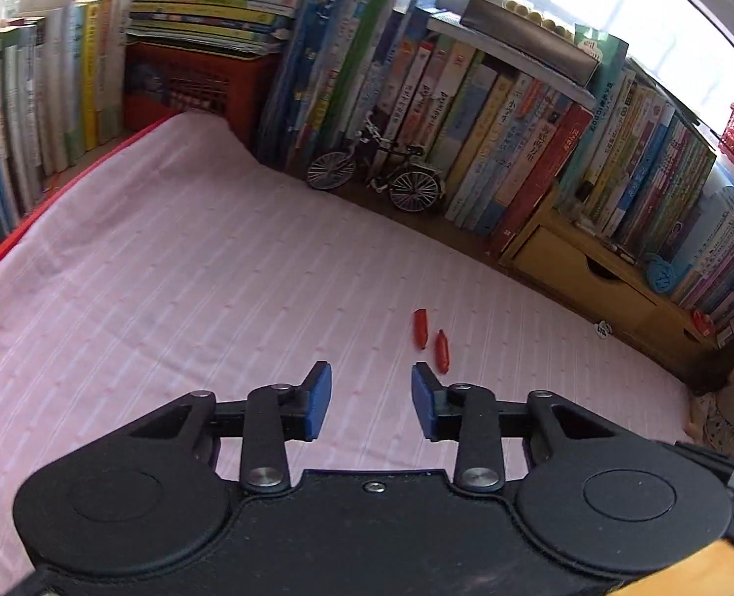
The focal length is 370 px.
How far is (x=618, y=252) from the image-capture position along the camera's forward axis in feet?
1.399

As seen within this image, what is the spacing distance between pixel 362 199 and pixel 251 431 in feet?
1.365

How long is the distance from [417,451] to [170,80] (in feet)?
1.728

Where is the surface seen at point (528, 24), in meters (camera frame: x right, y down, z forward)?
(0.177, -0.299, 0.293)

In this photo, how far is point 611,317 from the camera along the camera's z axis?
0.460 metres

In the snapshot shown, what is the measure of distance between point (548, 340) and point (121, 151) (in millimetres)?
547

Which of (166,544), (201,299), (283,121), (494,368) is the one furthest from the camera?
(283,121)

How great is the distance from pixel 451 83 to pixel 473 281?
0.779 feet

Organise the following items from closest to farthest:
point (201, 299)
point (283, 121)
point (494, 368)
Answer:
1. point (201, 299)
2. point (494, 368)
3. point (283, 121)

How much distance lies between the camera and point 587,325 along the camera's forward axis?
454 mm

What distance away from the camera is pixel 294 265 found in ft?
1.193

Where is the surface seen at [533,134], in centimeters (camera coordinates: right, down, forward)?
(19.6, -19.1, 37.3)

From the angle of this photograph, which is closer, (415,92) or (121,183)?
(121,183)

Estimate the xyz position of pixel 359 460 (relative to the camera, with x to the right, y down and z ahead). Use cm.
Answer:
(-0.7, 12.7, 26.9)

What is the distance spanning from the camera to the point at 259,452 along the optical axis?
68mm

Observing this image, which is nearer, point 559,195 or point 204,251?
point 204,251

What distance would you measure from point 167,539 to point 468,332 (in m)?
0.368

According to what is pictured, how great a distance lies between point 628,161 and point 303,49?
1.403ft

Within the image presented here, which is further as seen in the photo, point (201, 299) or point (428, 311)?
point (428, 311)

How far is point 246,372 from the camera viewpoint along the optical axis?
28.4 centimetres

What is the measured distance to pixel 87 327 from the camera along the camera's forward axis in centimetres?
25.2

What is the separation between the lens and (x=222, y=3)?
0.299 metres

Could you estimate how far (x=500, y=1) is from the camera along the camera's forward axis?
37.3cm
